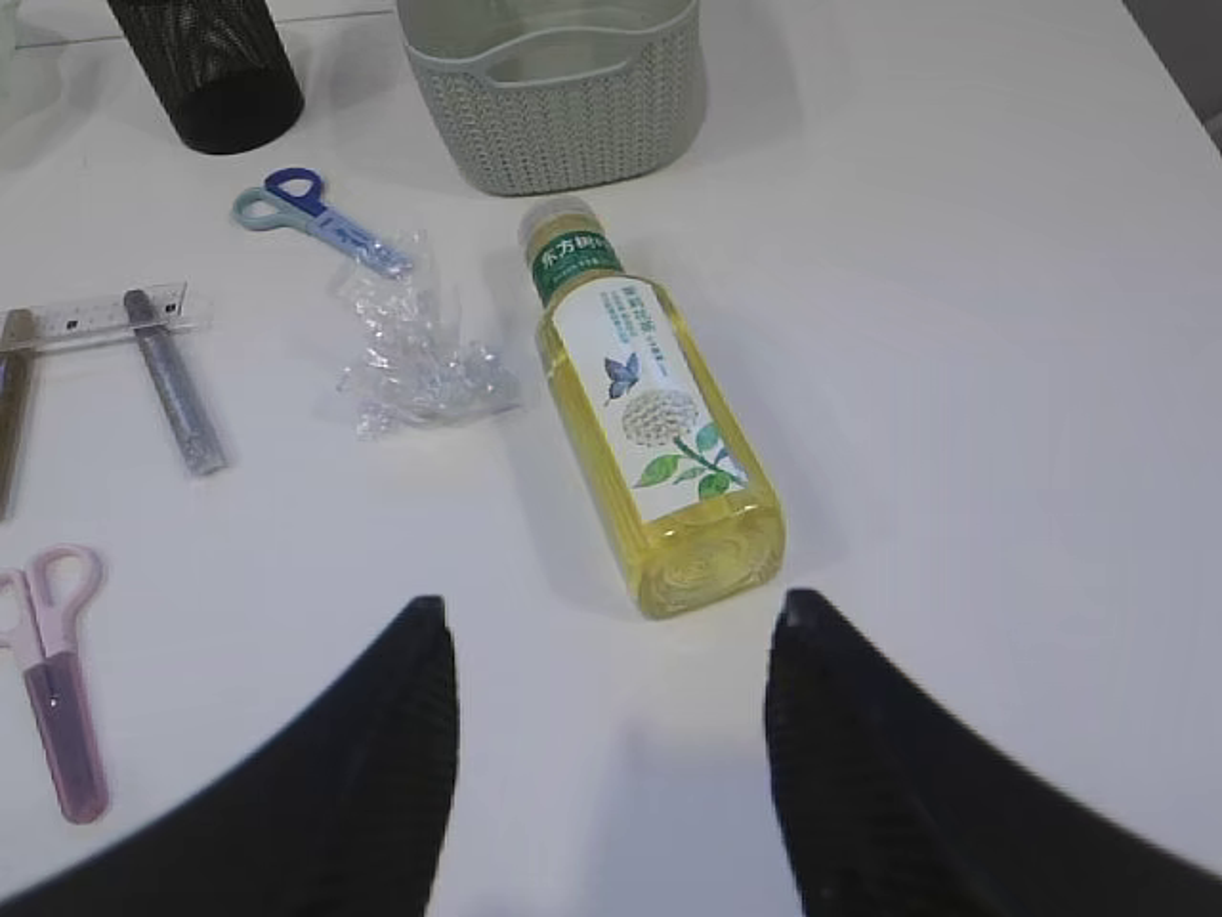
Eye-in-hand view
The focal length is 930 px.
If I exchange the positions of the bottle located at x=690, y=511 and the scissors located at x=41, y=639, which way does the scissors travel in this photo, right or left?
right

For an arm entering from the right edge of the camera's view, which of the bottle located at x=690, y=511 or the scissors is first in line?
the bottle

